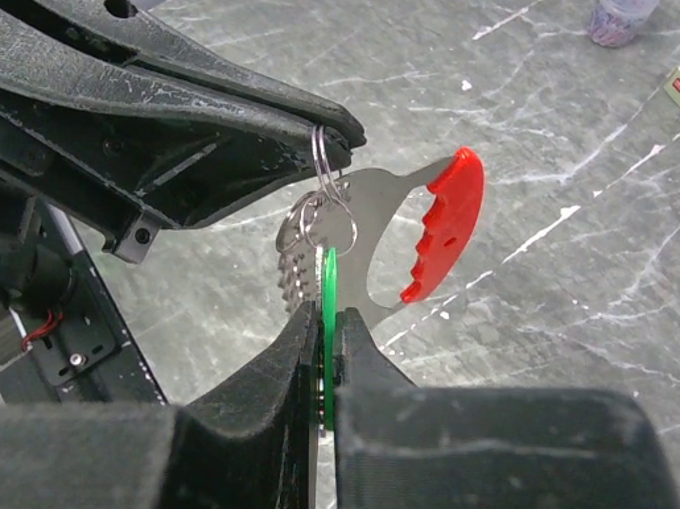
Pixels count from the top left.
What is the distance between the camera and the spot at (594, 215)? Give it in inches. Roughly is fine. Answer in a sentence. Answer: It's roughly 20 inches from the lens.
Which has the lower depth value, the spot at (83, 33) or the spot at (78, 177)? Answer in a sentence. Answer: Pretty sure it's the spot at (83, 33).
what is distance of the spot at (633, 154) to the camera
Give it in inches. Roughly is fine. Tell me briefly. Answer: 20 inches or so.
Is it the case that the spot at (285, 128) is closer to the camera than the spot at (185, 182)? (yes/no) Answer: yes
How far from the camera would you say the spot at (435, 0) is? Give it in inches. Roughly is fine. Tell me briefly. Answer: Somewhere near 24 inches.
